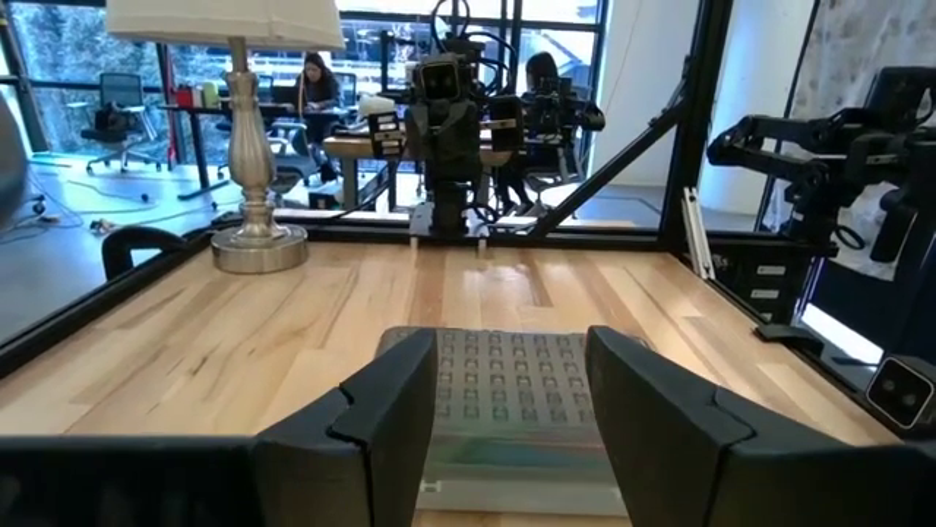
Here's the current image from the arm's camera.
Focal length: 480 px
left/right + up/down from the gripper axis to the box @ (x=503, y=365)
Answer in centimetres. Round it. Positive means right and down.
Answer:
[1, 12]
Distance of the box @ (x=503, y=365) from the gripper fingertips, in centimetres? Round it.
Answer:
22
